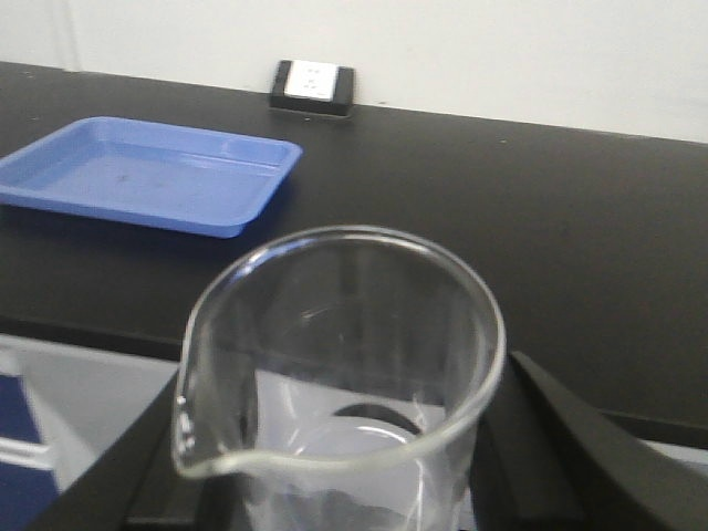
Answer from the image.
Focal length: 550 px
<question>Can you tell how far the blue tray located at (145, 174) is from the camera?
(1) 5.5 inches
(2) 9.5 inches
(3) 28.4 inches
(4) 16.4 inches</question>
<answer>3</answer>
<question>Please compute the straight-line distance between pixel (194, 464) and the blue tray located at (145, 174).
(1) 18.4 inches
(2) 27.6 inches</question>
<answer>2</answer>
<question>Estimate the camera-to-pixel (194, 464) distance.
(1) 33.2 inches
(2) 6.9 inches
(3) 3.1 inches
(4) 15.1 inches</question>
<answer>3</answer>
